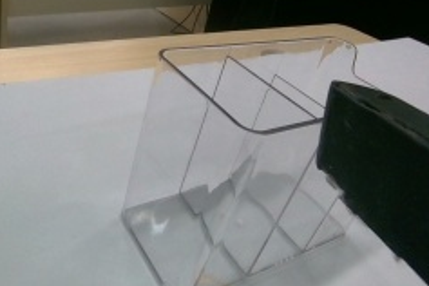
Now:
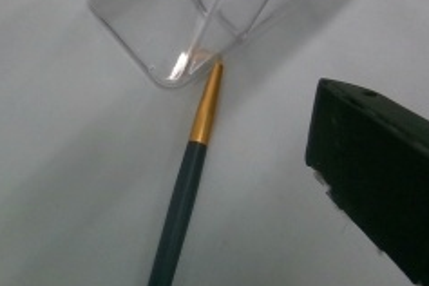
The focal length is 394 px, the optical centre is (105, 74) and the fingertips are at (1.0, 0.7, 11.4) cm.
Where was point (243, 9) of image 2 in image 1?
[244, 248]
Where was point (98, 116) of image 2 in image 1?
out of view
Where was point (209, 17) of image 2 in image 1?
[214, 247]
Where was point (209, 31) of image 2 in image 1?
[213, 258]
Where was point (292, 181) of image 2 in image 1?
out of view
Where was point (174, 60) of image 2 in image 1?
[185, 279]
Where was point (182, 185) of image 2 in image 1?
out of view
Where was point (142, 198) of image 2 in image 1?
out of view
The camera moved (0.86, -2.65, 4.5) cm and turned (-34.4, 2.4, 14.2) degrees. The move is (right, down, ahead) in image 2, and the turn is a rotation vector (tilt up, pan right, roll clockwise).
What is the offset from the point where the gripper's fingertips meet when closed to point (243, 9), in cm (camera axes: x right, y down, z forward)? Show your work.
Match in image 1: (244, 248)
Lens distortion: small
Corrected for the turn = (244, 248) rotated by (34.4, -2.4, -14.2) degrees = (227, -33)
Parallax in y = -33 - 9 = -42 px
Pixels from centre = -33 - 74 = -107 px
Depth = (focal length × move down - pixels from centre × move ahead) / parallax = (394 × (-2.65) - (-107) × 4.5) / (-42) = (-1044.1 - (-481.5)) / (-42) = -562.6 / (-42) = 13.4 cm
Right of the camera = (x - centre x) × depth / focal length = (243 - 105) × 13.4 / 394 = 4.7 cm
Down from the camera = (y - centre y) × depth / focal length = (9 - 74) × 13.4 / 394 = -2.2 cm
Offset = (right, down, depth) - fingertips = (4.7, -2.2, 13.4) - (1.0, 0.7, 11.4) = (3.7, -2.9, 2.0) cm
Would closing now pinch that exact spot? no
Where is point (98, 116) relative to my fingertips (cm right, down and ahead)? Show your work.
Match in image 1: out of view, so can't triangulate
Estimated depth ≈ 15.4 cm
Right of the camera = (x - centre x) × depth / focal length = (98 - 105) × 15.4 / 394 = -0.3 cm
Down from the camera = (y - centre y) × depth / focal length = (116 - 74) × 15.4 / 394 = 1.6 cm
Offset = (right, down, depth) - fingertips = (-0.3, 1.6, 15.4) - (1.0, 0.7, 11.4) = (-1.3, 0.9, 4.0) cm
Would closing now pinch that exact spot? no
